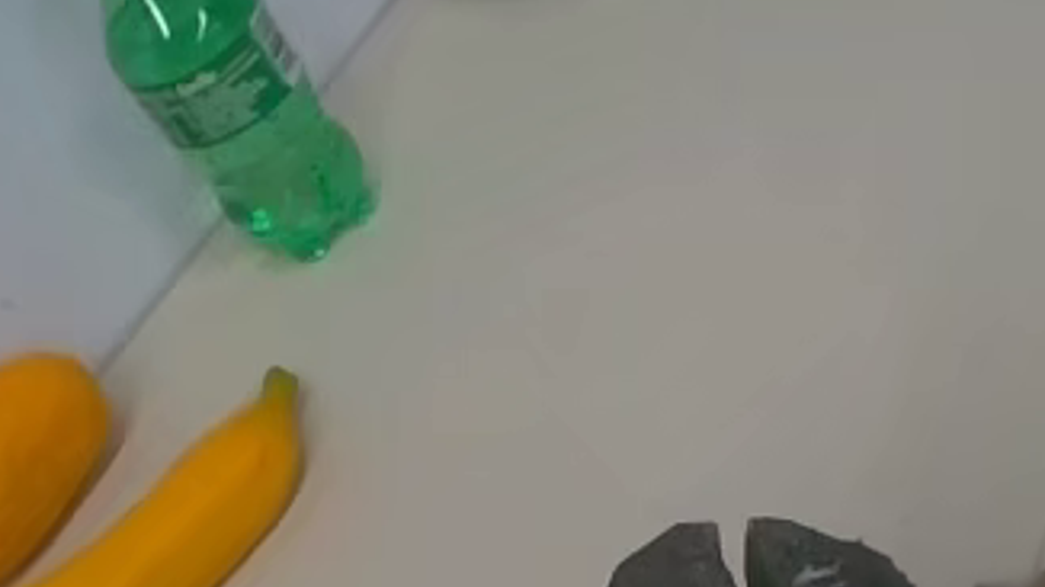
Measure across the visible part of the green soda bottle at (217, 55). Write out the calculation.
True size ≈ 5.7 cm
Endpoints: (149, 110), (267, 17)
Size in the image = √((267 - 149)² + (110 - 17)²) = 150 px
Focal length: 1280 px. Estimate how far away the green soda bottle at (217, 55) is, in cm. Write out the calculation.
Depth = focal length · true size / size in the image = 1280 · 5.7 / 150 = 48.6 cm
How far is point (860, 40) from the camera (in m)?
0.498
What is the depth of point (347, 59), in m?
0.636
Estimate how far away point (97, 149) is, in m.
0.533
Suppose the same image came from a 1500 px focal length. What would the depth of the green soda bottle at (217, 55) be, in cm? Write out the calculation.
Depth = focal length · true size / size in the image = 1500 · 5.7 / 150 = 57.0 cm
